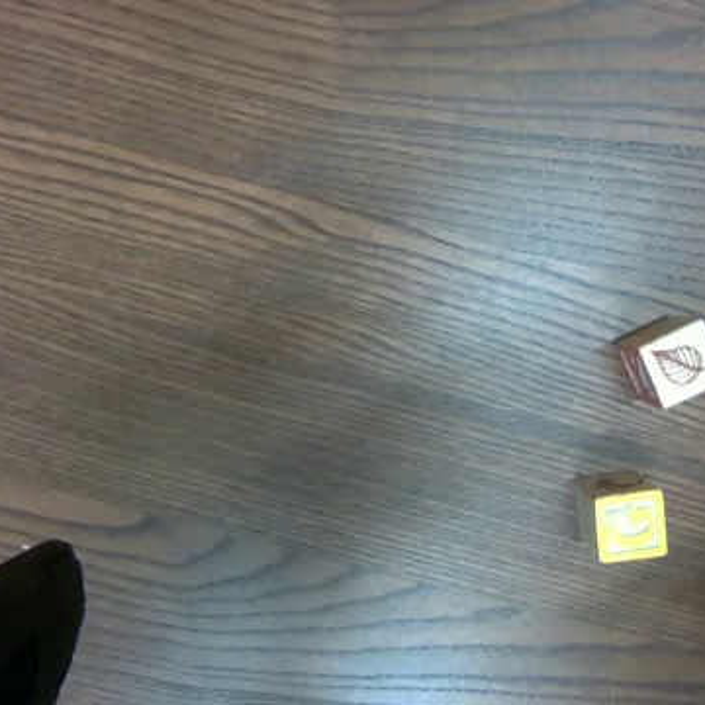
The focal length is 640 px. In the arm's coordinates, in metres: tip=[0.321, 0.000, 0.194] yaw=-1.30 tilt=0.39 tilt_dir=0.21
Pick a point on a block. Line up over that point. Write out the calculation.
Block: at (668, 355)
Where the gripper would land: (389, 398)
Error right in the image ≈ 0.118 m
Error up in the image ≈ 0.023 m
Image right, in the arm's axes = (cos(yaw), sin(yaw)) = (cos(-1.30), sin(-1.30)) = (0.267, -0.964)
Image up, in the arm's axes = (-sin(yaw), cos(yaw)) = (0.964, 0.267)
Move = error right × image right + error up × image up = 0.118 × (0.267, -0.964) + 0.023 × (0.964, 0.267) = (0.054, -0.108) m
New position = tip + move = (0.321, 0.000) + (0.054, -0.108) = (0.375, -0.108) m
Distance to move = √(0.054² + (-0.108)²) = 0.121 m
Lined up to begin with (within 0.02 m)? 0.121 ≥ 0.02, so no
